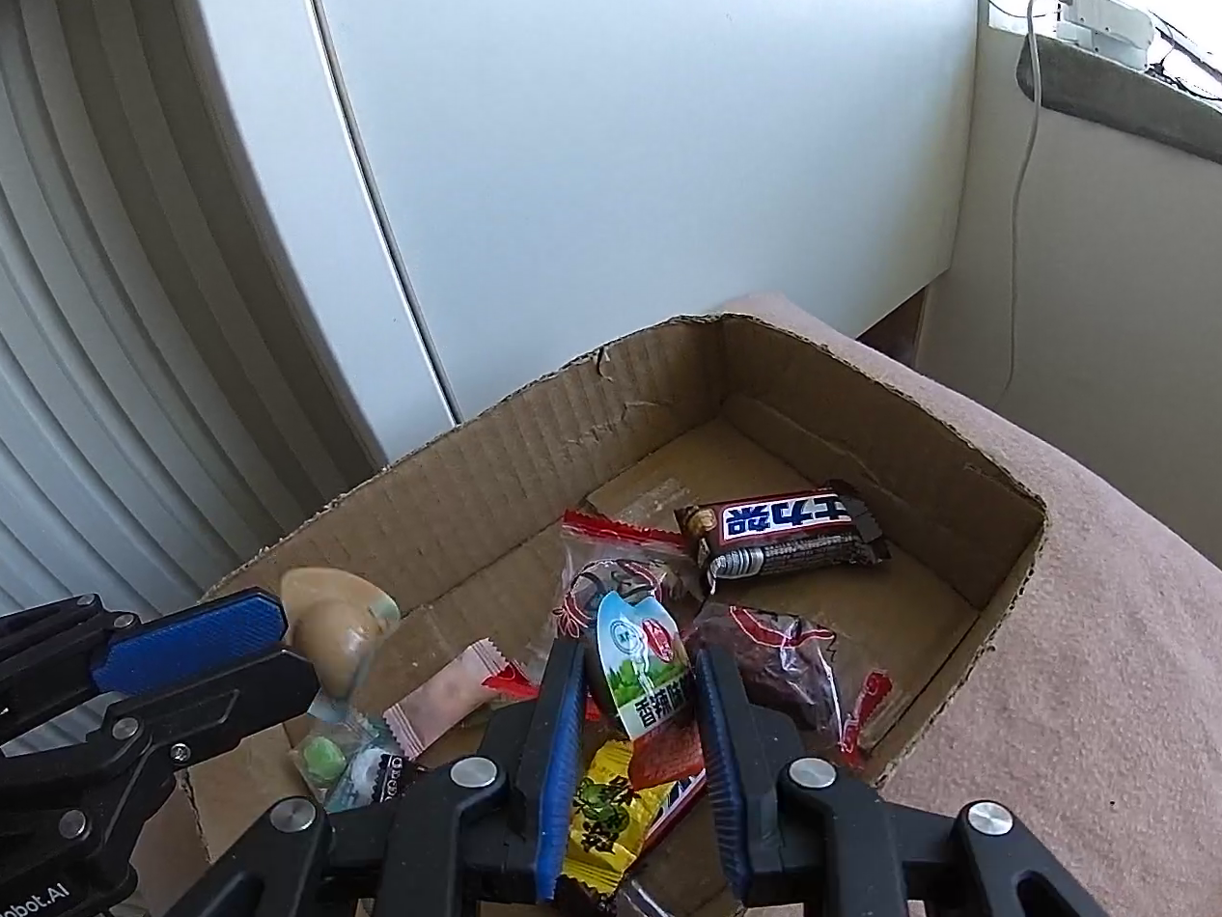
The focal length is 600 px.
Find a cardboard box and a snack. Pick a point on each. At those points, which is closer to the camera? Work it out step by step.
Cardboard box: pixel (681, 411), depth ~ 26.5 cm
Snack: pixel (826, 524), depth ~ 20.5 cm
Compare the depths: 20.5 < 26.5
Closer: snack
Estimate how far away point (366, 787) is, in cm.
16.8
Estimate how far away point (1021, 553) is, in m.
0.167
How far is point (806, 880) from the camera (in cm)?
6.4
